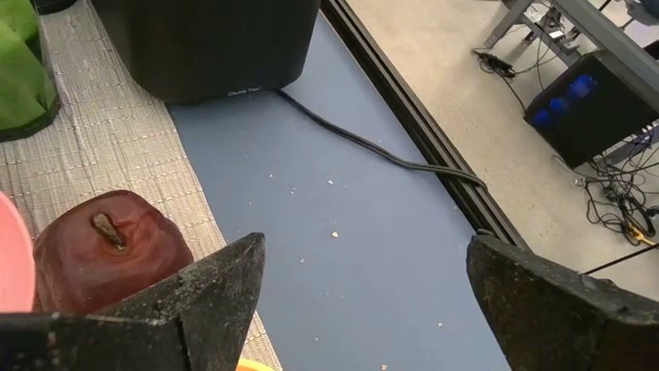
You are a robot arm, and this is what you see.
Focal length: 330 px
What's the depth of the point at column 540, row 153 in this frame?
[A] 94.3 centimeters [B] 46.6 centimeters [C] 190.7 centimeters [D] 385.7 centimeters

[C]

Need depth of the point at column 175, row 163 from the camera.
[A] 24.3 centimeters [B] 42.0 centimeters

[A]

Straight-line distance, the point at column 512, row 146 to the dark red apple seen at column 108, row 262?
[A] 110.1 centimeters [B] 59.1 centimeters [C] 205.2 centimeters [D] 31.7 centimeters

[C]

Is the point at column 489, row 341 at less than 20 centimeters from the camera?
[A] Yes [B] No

[B]

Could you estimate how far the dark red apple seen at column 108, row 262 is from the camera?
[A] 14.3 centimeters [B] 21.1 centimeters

[A]

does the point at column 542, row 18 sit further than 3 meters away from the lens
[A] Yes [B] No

[B]

